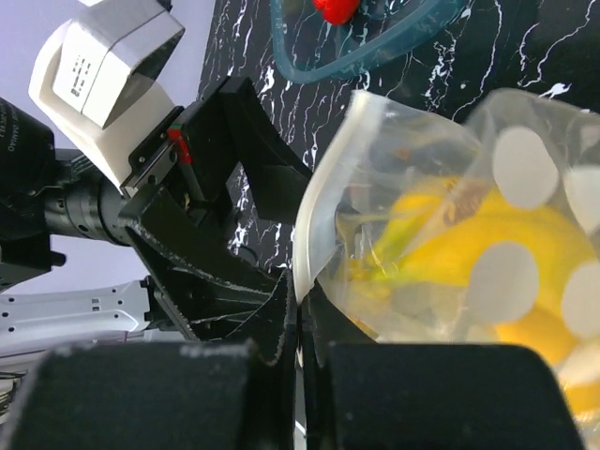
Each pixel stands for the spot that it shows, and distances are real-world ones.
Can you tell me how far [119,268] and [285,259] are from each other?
48.1 centimetres

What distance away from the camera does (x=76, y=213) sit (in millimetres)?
204

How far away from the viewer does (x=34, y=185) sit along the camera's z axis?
0.19 metres

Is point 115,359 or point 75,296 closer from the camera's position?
point 115,359

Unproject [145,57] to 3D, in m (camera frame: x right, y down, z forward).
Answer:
(-0.059, -0.064, 0.135)

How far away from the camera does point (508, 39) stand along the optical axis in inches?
13.07

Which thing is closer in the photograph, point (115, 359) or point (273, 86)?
point (115, 359)

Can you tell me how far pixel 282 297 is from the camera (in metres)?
0.11

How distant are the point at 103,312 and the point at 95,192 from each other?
336 mm

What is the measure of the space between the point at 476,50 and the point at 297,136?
0.828 ft

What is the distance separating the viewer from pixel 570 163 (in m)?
0.29

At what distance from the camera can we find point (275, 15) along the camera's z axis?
0.56 meters

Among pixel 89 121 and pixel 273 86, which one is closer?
pixel 89 121

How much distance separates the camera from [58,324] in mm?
443

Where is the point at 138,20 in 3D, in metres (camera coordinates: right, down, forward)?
(-0.061, -0.078, 0.135)

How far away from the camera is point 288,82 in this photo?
1.804 feet

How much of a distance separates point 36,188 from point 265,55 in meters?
0.48

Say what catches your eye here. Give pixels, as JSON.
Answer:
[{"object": "pale zipper strip", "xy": [319, 216]}]
